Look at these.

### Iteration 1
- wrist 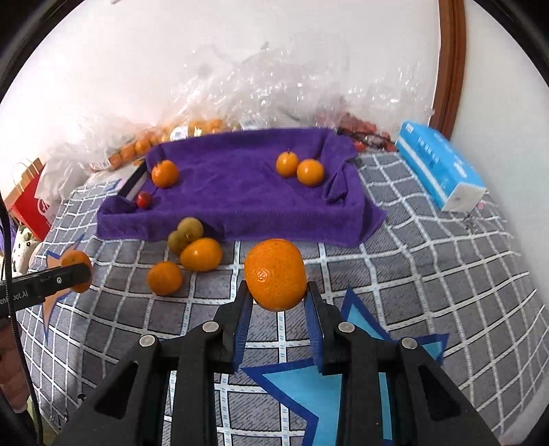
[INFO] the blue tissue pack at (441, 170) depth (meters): 0.21
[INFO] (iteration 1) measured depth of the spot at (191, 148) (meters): 0.34

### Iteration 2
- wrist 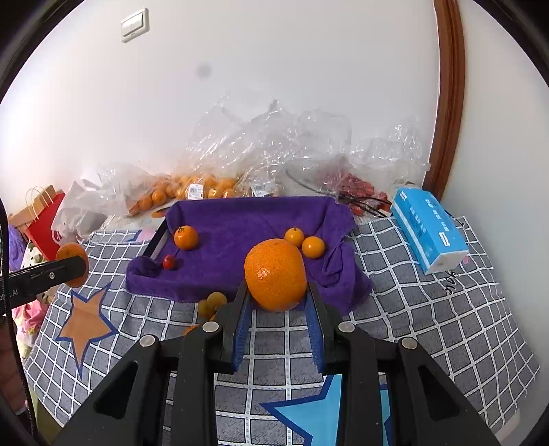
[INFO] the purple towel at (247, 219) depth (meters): 0.40
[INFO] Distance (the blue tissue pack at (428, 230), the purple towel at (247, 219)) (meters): 0.32

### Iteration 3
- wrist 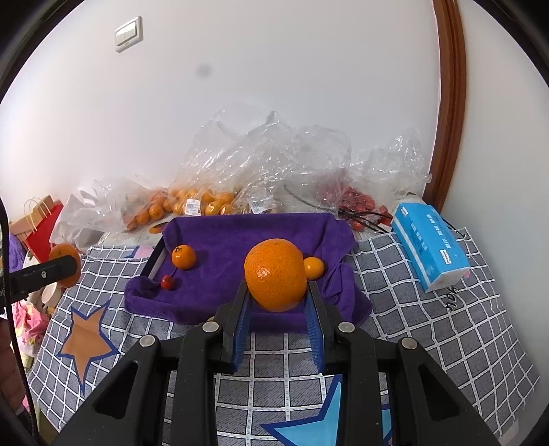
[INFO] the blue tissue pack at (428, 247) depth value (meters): 0.26
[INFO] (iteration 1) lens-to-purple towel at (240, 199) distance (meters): 0.26

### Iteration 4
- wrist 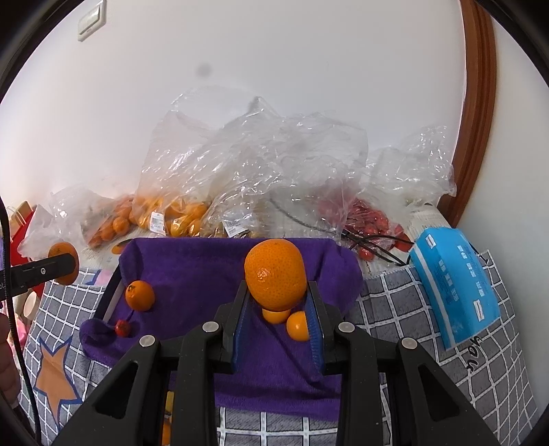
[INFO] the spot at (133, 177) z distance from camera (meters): 0.39
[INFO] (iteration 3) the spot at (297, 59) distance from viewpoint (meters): 0.34
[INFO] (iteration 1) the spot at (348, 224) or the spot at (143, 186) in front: spot at (348, 224)

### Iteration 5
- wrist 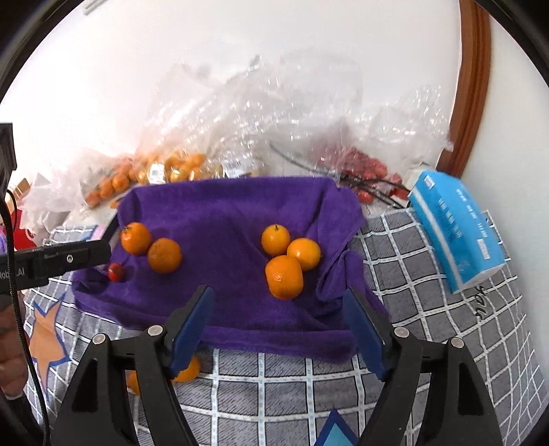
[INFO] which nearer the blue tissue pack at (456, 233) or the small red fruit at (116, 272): blue tissue pack
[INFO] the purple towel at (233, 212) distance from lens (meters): 0.28
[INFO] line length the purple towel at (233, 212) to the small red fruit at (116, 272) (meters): 0.18
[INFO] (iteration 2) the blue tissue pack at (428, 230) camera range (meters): 0.26
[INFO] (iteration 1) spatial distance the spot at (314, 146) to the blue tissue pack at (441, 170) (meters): 0.19

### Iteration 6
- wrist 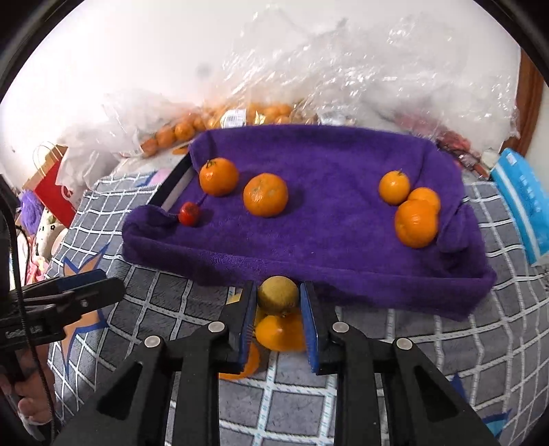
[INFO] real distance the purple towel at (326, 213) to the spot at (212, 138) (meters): 0.20
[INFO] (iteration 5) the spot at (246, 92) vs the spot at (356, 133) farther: spot at (356, 133)
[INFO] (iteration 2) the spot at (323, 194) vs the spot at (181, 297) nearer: spot at (181, 297)
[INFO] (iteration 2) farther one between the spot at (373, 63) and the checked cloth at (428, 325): spot at (373, 63)
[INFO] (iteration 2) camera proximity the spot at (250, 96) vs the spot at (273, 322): spot at (273, 322)
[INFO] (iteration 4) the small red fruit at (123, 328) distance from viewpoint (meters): 0.20
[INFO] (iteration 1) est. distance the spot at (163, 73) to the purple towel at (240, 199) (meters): 0.42
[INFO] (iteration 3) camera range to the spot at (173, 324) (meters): 0.26
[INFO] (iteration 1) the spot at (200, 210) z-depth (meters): 0.20
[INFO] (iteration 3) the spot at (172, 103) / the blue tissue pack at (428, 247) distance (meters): 0.59
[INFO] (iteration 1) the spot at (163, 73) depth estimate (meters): 0.34
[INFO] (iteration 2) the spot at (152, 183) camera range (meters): 0.44
